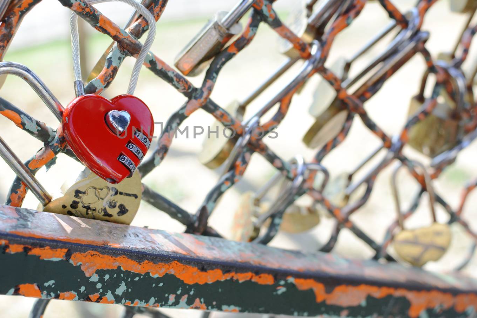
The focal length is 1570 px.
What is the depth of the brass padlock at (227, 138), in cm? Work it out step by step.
Edges: (290, 57), (209, 168)
True size ≈ 7.1 cm
Size in the image = √((290 − 209)² + (168 − 57)²) = 137 px
Depth = focal length × true size ÷ size in the image = 1570 × 7.1 ÷ 137 = 81.4 cm
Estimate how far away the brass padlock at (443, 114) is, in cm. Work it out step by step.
Edges: (446, 67), (437, 155)
True size ≈ 5.0 cm
Size in the image = √((446 − 437)² + (155 − 67)²) = 88 px
Depth = focal length × true size ÷ size in the image = 1570 × 5.0 ÷ 88 = 89.2 cm
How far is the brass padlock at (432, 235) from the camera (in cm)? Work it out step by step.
Edges: (398, 166), (435, 261)
True size ≈ 5.6 cm
Size in the image = √((435 − 398)² + (261 − 166)²) = 102 px
Depth = focal length × true size ÷ size in the image = 1570 × 5.6 ÷ 102 = 86.2 cm
